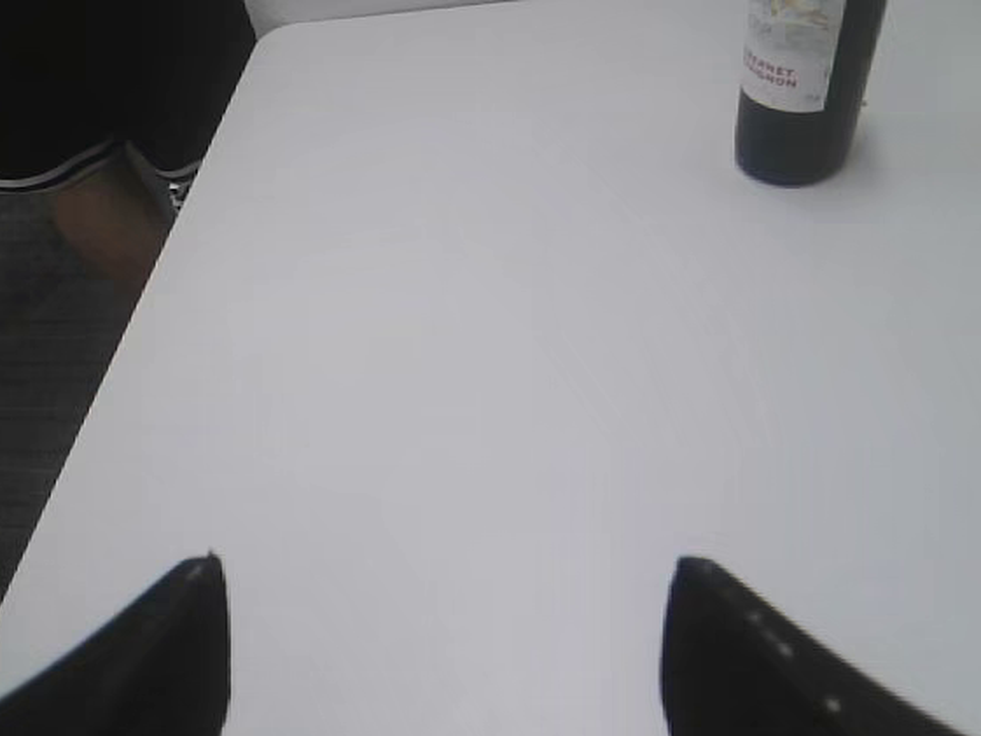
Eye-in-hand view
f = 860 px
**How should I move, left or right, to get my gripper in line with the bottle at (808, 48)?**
right

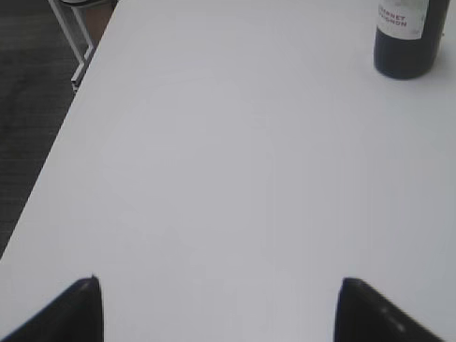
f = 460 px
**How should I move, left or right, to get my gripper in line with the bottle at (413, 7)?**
right

